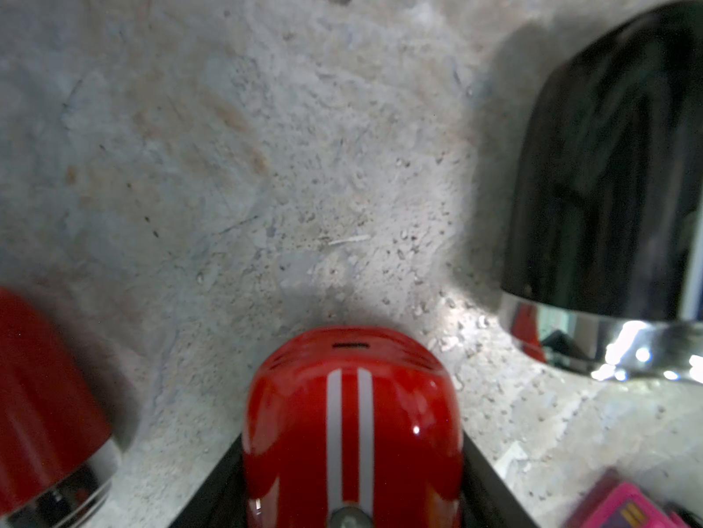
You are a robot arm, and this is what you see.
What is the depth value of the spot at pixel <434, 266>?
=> about 3.5 inches
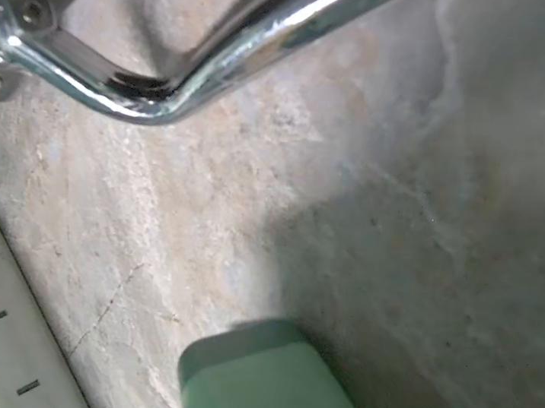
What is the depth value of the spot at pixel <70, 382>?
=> about 7.8 inches
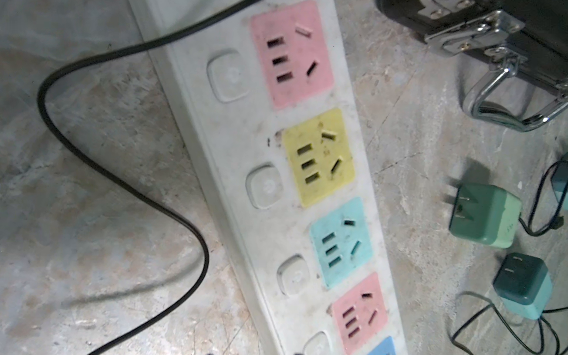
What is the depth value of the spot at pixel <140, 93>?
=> about 4.8 inches
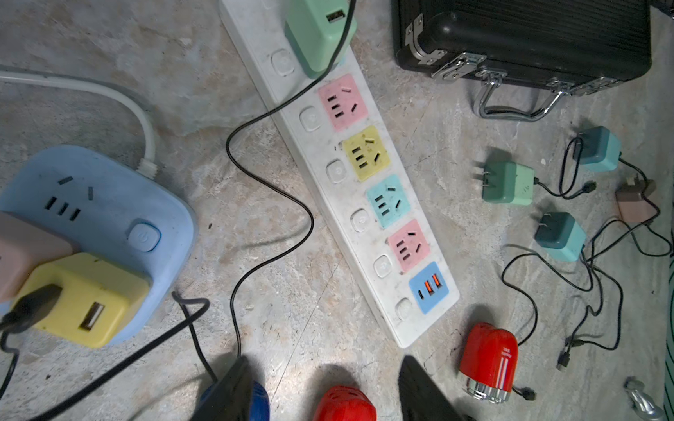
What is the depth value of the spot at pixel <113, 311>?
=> about 4.7 inches
